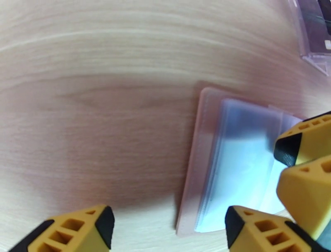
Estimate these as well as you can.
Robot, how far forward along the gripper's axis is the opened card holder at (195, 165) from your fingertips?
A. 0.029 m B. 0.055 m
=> A
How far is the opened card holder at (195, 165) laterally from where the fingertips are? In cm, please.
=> 1.6 cm right
